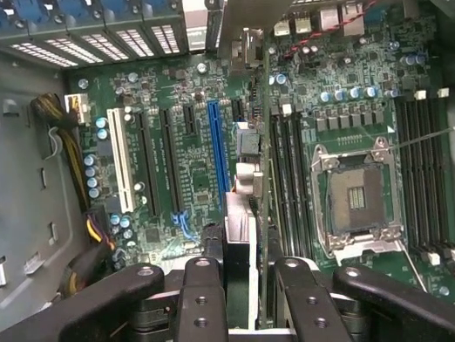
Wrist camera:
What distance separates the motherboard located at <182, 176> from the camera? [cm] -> I'd say 29.7 centimetres.
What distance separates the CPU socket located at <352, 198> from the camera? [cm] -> I'd say 30.5 centimetres.
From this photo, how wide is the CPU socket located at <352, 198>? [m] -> Maybe 0.077 metres.
